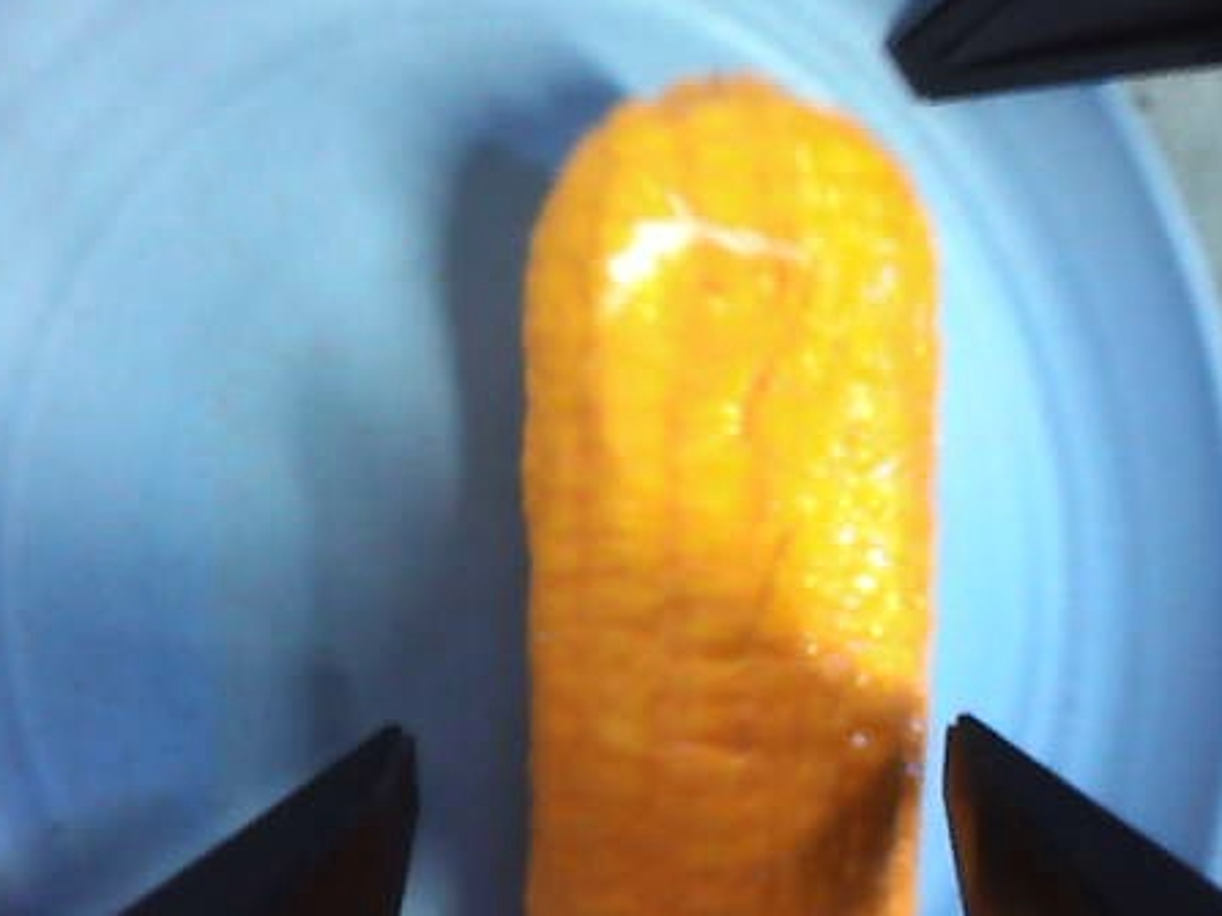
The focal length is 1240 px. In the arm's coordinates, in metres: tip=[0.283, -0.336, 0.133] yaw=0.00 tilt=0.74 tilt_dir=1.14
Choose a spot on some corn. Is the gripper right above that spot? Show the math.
Corn: pixel (734, 622)
Spot straight below the gripper: (690, 757)
Error right in the image ~ 0.004 m
Error up in the image ~ 0.013 m
Image right, in the arm's axes = (cos(yaw), sin(yaw)) = (cos(0.00), sin(0.00)) = (1.000, 0.000)
Image up, in the arm's axes = (-sin(yaw), cos(yaw)) = (0.000, 1.000)
Move = error right * image right + error up * image up = 0.004 * (1.000, 0.000) + 0.013 * (0.000, 1.000) = (0.004, 0.013) m
Goal = tip + move = (0.283, -0.336) + (0.004, 0.013) = (0.287, -0.323) m
Distance to move = sqrt(0.004**2 + 0.013**2) = 0.014 m
Lined up (within 0.02 m)? 0.014 < 0.02, so yes
